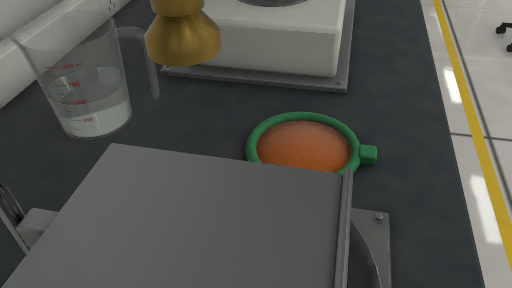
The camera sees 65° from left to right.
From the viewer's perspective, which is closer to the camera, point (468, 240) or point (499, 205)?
point (468, 240)

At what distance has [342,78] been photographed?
2.159 ft

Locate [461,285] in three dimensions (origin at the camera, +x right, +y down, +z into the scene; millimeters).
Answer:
(199, 137, 388)

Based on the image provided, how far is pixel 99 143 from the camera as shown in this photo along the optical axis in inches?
22.26

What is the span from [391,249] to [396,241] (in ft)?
0.041

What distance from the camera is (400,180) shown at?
1.629ft

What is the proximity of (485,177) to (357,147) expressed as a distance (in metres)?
1.427

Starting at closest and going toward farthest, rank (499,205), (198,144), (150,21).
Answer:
(198,144) → (150,21) → (499,205)

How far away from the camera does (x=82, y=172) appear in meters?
0.521

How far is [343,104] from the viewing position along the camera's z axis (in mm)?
623

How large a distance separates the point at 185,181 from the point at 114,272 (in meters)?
0.099

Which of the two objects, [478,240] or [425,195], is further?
[478,240]

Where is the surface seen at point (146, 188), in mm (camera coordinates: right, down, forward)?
(-97, 39, 354)

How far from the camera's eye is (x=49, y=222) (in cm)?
33.2

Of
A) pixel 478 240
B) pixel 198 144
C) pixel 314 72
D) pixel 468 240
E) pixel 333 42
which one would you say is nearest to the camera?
pixel 468 240

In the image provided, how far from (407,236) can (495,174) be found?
151.7 centimetres

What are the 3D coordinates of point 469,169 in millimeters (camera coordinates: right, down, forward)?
(914, 109, 1718)

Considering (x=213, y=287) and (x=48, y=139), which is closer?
(x=213, y=287)

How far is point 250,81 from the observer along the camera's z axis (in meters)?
0.668

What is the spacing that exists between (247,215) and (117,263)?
10.5 centimetres

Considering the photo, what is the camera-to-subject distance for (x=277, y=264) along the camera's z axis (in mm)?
292

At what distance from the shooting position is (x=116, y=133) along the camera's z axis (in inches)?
22.90

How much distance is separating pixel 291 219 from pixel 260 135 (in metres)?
0.247
